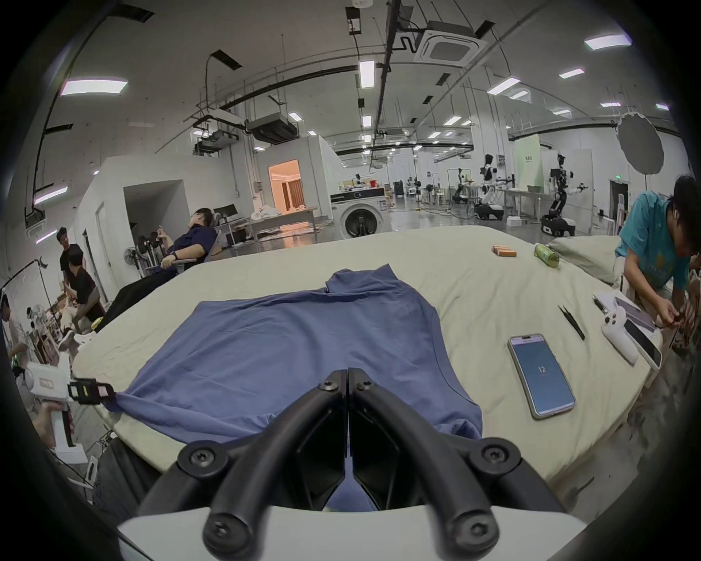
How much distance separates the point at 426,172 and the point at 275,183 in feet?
18.825

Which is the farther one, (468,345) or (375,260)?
(375,260)

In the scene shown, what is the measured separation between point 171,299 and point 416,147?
859.5 centimetres

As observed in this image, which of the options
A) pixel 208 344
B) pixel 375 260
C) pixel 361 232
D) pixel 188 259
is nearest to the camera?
pixel 208 344

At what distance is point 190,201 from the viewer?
169.29 inches

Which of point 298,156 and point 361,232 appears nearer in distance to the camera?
point 361,232

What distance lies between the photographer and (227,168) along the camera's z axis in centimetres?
558.2

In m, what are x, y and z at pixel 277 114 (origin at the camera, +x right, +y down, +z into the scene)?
(-2.049, -4.675, 4.364)

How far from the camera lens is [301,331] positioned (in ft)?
1.353

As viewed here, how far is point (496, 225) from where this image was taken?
3567mm

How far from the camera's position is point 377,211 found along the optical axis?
212.5 centimetres

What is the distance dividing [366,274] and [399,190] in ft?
25.192

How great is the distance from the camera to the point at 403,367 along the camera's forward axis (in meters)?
0.278

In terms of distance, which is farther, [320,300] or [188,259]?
[188,259]

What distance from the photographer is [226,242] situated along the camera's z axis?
5633 millimetres

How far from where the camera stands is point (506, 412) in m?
0.176

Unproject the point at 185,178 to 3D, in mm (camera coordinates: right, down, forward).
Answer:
(-4497, -2807, 4013)

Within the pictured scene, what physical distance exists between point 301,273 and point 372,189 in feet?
5.406

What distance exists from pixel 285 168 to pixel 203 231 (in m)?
6.272

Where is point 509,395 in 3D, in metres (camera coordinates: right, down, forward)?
(0.211, 0.152, 0.195)

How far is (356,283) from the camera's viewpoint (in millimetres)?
531

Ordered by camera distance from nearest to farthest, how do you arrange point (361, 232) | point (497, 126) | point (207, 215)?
1. point (207, 215)
2. point (361, 232)
3. point (497, 126)

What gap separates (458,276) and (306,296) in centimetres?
41.3
